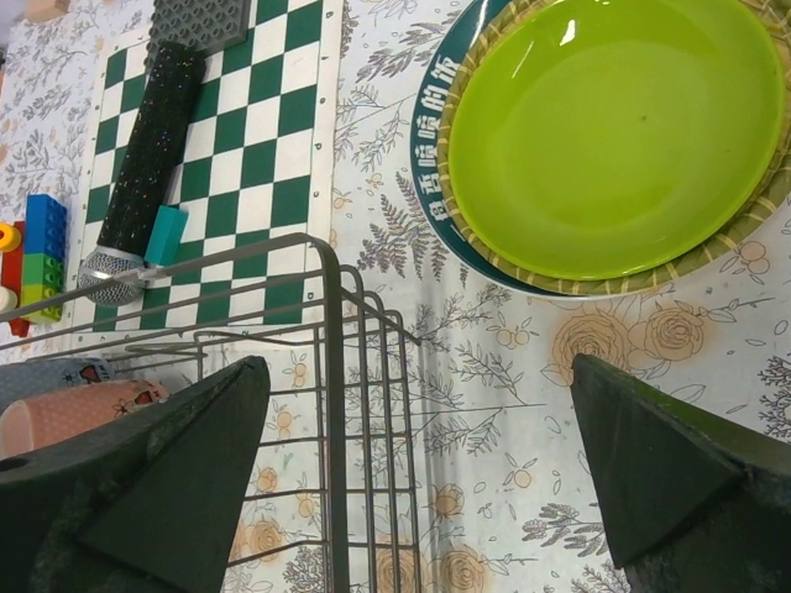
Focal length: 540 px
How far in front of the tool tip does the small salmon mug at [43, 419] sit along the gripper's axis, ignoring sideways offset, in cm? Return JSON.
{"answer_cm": 7.1}
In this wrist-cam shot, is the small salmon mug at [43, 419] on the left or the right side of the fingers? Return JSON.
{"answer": "left"}
